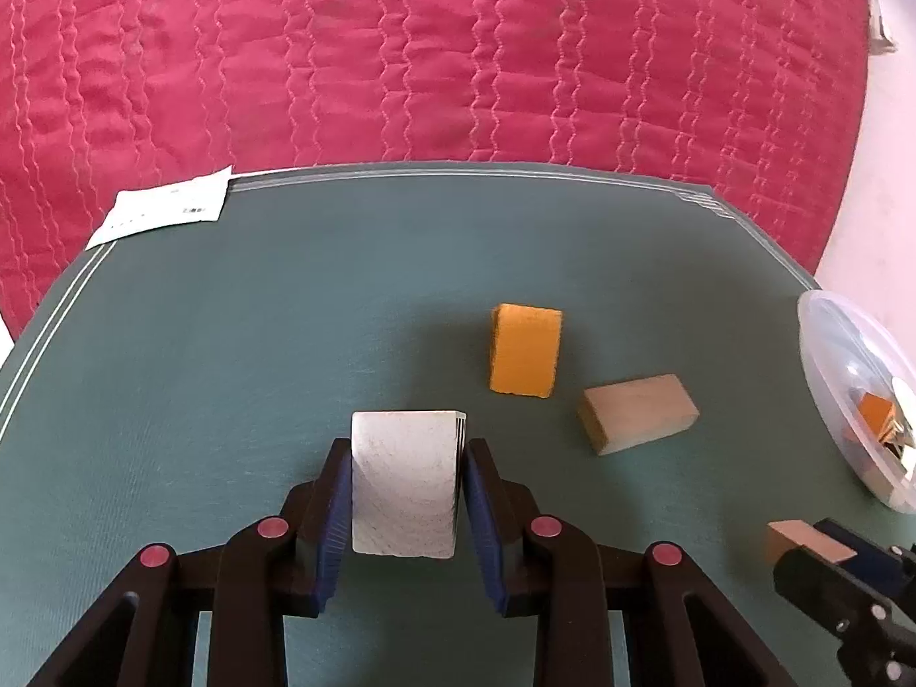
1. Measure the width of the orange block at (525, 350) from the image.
Approximately 3.3 cm.
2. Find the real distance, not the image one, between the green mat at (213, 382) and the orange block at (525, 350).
Approximately 15.5 cm.
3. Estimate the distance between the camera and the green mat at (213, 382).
Approximately 18.9 cm.
